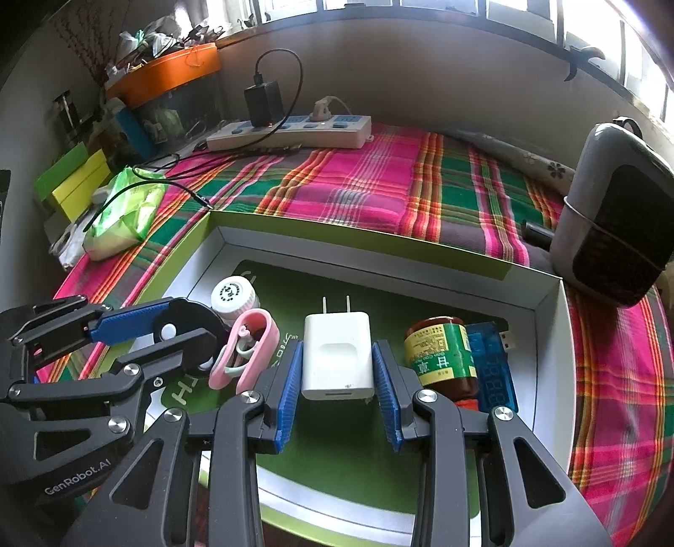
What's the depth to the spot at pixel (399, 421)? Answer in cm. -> 7.1 centimeters.
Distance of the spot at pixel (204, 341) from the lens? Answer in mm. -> 115 millimeters.
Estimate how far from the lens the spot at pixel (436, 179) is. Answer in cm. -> 23.9 centimeters.
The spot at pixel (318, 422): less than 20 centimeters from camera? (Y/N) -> Y.
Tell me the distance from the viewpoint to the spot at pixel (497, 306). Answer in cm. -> 13.9 centimeters.
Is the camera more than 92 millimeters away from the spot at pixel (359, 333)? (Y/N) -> Y.
